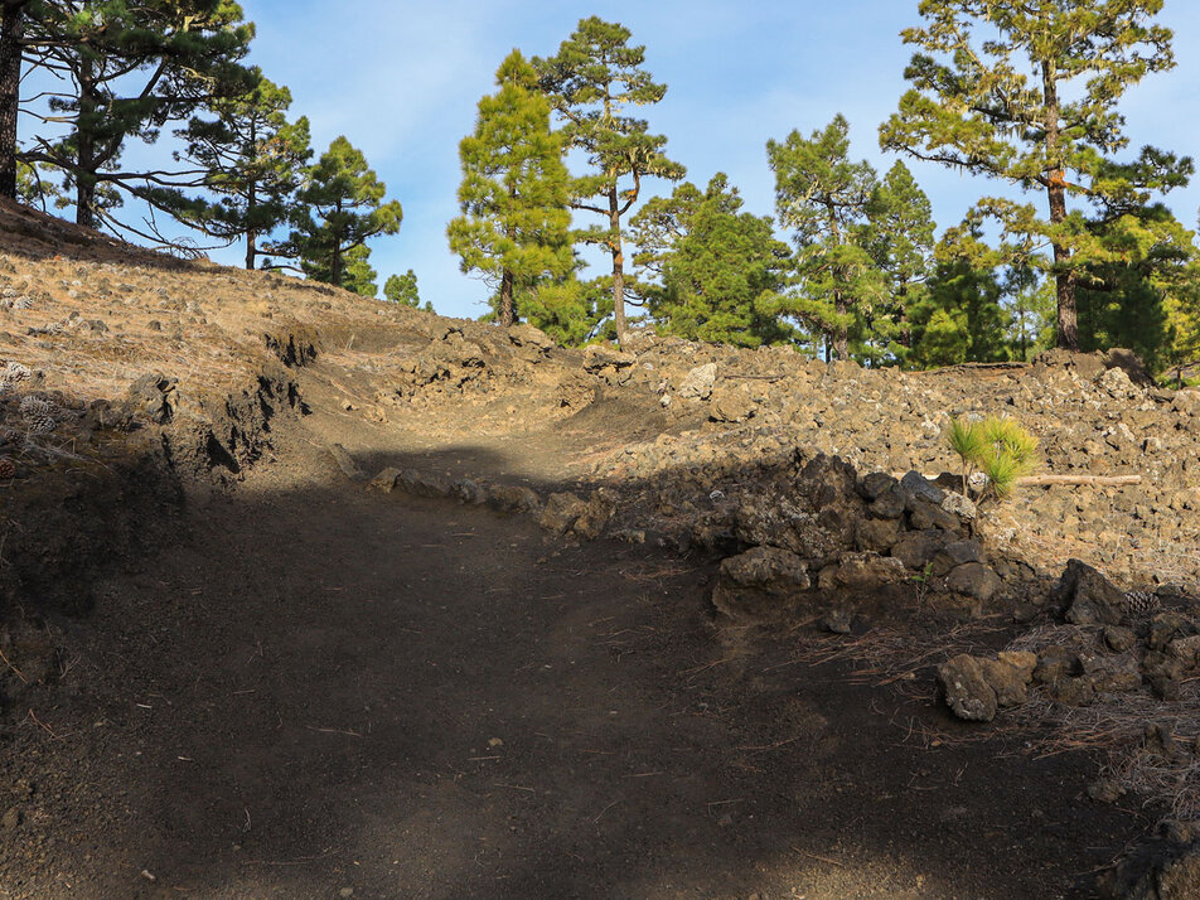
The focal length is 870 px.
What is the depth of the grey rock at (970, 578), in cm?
571.5
